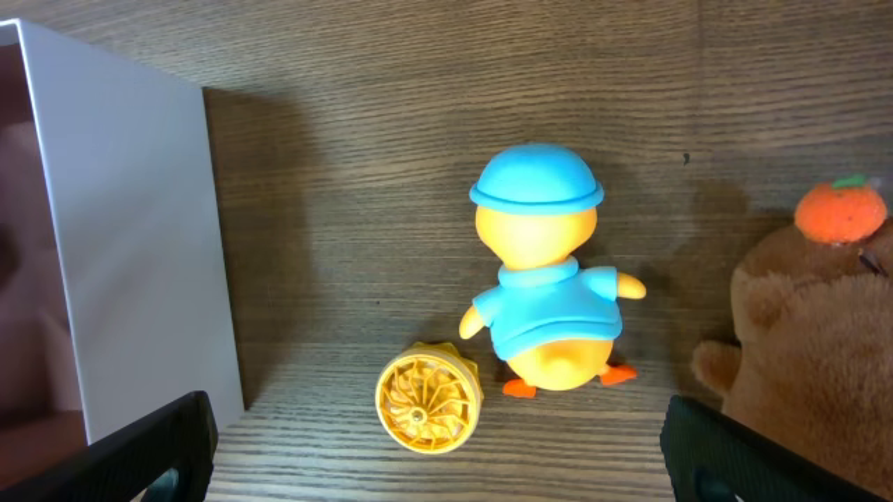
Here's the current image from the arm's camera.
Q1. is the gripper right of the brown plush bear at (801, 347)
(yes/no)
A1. no

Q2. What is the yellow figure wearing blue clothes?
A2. A toy duck

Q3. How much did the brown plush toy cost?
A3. Can't tell from the photo

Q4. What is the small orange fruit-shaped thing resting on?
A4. It is on top of the brown plush toy's head.

